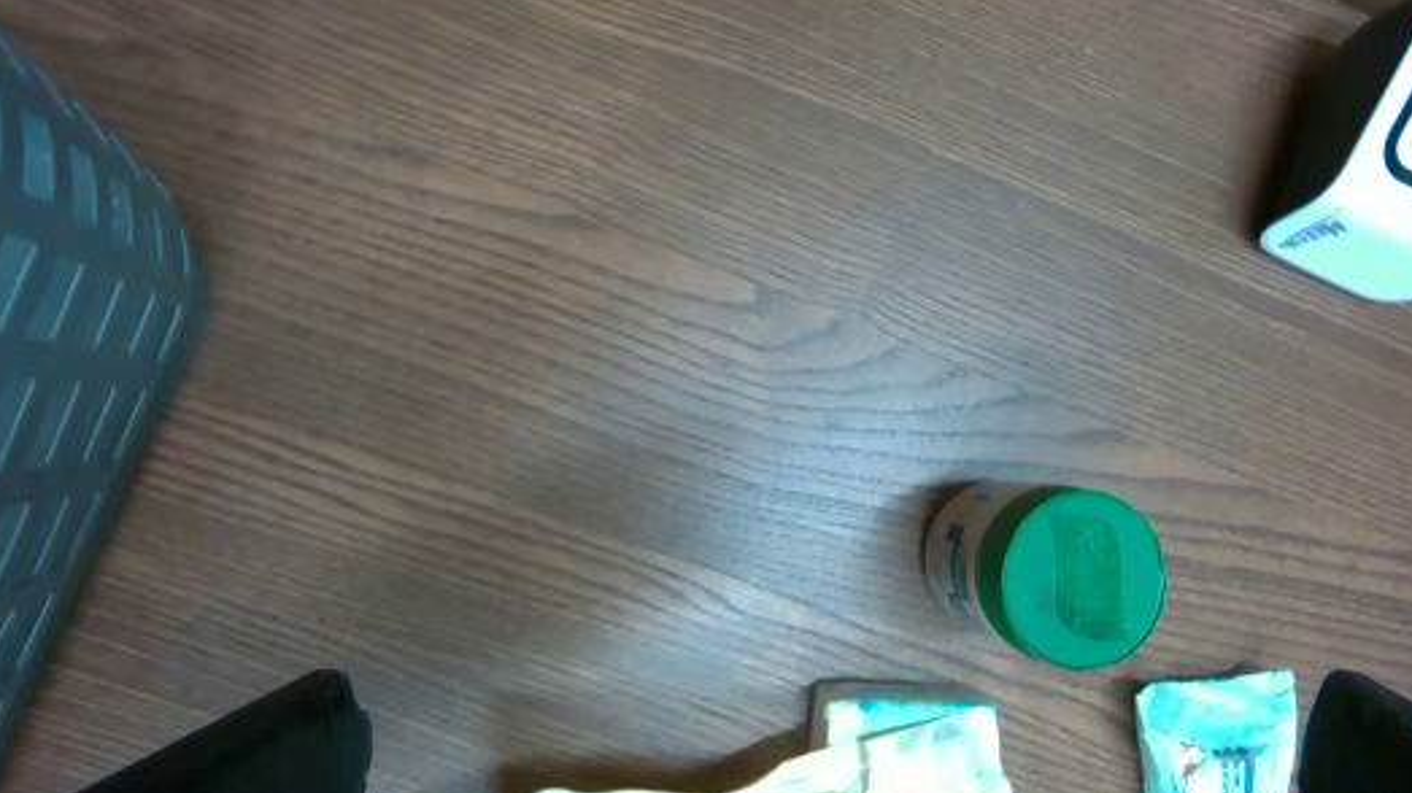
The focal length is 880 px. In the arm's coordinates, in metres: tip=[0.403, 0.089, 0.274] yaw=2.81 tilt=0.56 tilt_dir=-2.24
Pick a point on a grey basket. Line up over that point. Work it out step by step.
Grey basket: at (68, 292)
Spot straight below the gripper: (655, 541)
Error right in the picture ≈ -0.161 m
Error up in the picture ≈ 0.074 m
Picture right, in the arm's axes = (cos(yaw), sin(yaw)) = (cos(2.81), sin(2.81)) = (-0.946, 0.326)
Picture up, in the arm's axes = (-sin(yaw), cos(yaw)) = (-0.326, -0.946)
Move = error right · picture right + error up · picture up = -0.161 · (-0.946, 0.326) + 0.074 · (-0.326, -0.946) = (0.128, -0.122) m
Goal = tip + move = (0.403, 0.089) + (0.128, -0.122) = (0.531, -0.033) m
Length of the move = √(0.128² + (-0.122)²) = 0.177 m
Already lined up (within 0.02 m)? 0.177 ≥ 0.02, so no
